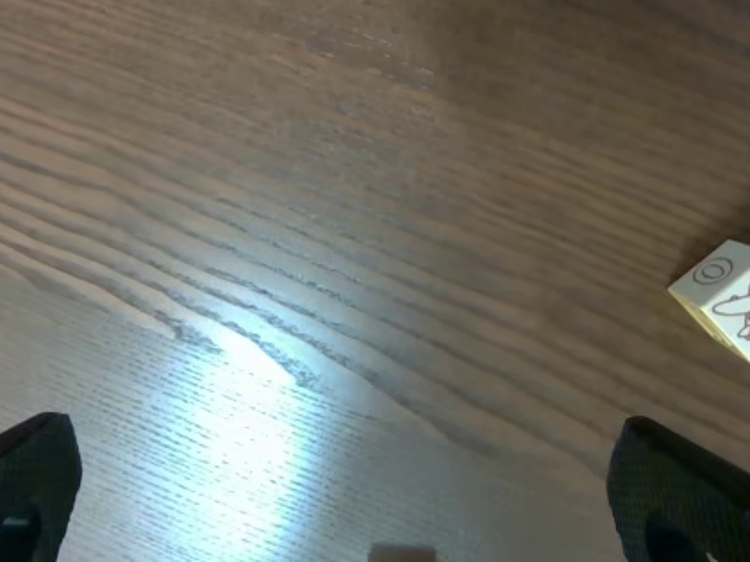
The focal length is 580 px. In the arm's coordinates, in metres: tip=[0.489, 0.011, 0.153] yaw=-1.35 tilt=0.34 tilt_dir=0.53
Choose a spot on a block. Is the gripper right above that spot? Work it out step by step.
Block: at (740, 293)
Spot straight below the gripper: (375, 270)
Error right in the picture ≈ 0.133 m
Error up in the picture ≈ 0.002 m
Picture right, in the arm's axes = (cos(yaw), sin(yaw)) = (cos(-1.35), sin(-1.35)) = (0.219, -0.976)
Picture up, in the arm's axes = (-sin(yaw), cos(yaw)) = (0.976, 0.219)
Move = error right * picture right + error up * picture up = 0.133 * (0.219, -0.976) + 0.002 * (0.976, 0.219) = (0.031, -0.129) m
New position = tip + move = (0.489, 0.011) + (0.031, -0.129) = (0.520, -0.118) m
Distance to move = sqrt(0.031^2 + (-0.129)^2) = 0.133 m
Lined up (within 0.02 m)? 0.133 >= 0.02, so no
